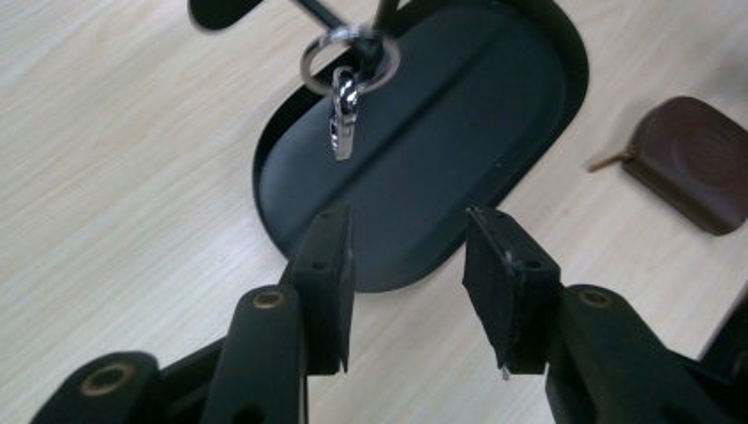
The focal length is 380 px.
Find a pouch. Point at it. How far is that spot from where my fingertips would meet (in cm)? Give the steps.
Where the fingertips would meet: pixel (406, 237), depth ≈ 11.4 cm
Pouch: pixel (697, 163), depth ≈ 30.1 cm
Forward = object depth - fingertip depth = 30.1 - 11.4 = 18.7 cm
Right of the fingertips ≈ 24.7 cm
Down from the fingertips ≈ -4.6 cm
Total distance = √(forward² + right² + down²) = √(18.7² + 24.7² + (-4.6)²) = 31.3 cm
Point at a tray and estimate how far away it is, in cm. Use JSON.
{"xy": [441, 151], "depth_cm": 29.8}
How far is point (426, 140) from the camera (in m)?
0.297
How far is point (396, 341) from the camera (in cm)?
26.4
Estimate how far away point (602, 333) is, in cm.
6.1
